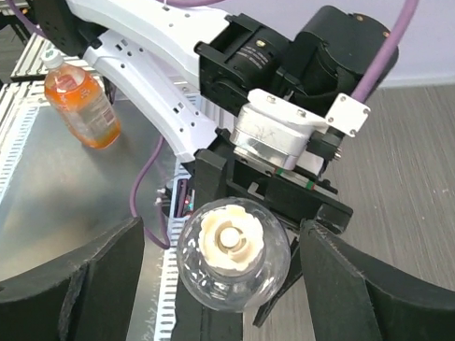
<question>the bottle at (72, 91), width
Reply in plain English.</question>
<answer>Probably around 84 mm.</answer>
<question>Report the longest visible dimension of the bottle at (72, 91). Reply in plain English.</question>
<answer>Somewhere around 198 mm.</answer>
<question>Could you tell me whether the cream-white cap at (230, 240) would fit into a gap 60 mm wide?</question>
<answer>yes</answer>
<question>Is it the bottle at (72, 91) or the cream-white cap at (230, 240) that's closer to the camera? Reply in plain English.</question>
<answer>It's the cream-white cap.</answer>
